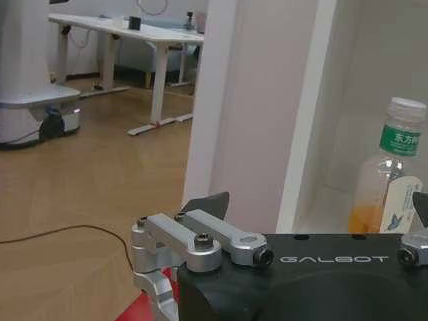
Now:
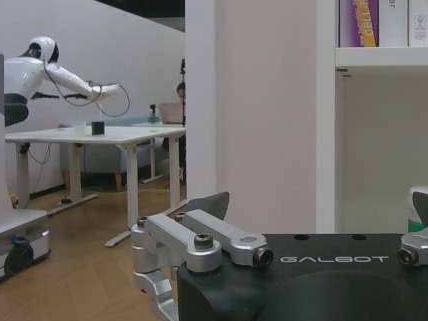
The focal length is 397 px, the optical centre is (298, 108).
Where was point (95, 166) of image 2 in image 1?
[128, 60]
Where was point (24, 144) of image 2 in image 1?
[66, 26]
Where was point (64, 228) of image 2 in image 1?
[94, 111]
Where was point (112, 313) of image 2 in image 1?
[126, 190]
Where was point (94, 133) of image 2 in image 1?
[130, 27]
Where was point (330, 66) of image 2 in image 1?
out of view
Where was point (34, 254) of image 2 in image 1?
[65, 127]
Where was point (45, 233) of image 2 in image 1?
[76, 111]
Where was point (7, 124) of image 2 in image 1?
[51, 2]
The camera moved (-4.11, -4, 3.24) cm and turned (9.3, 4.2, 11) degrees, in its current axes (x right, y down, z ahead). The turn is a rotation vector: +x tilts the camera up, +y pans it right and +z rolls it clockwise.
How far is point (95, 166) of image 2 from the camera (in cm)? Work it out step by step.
Same point in image 1: (128, 60)
Lens distortion: small
With the camera's turn undone = (128, 60) rotated by (-9.3, -4.2, -11) degrees = (92, 161)
Disparity in y = 161 − 166 = -5 px, too small to triangulate
Estimated depth ≈ 389.2 cm
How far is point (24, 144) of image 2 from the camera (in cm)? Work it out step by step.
Same point in image 1: (66, 26)
Lens distortion: small
With the camera's turn undone = (66, 26) rotated by (-9.3, -4.2, -11) degrees = (22, 139)
Disparity in y = 139 − 144 = -5 px, too small to triangulate
Estimated depth ≈ 294.1 cm
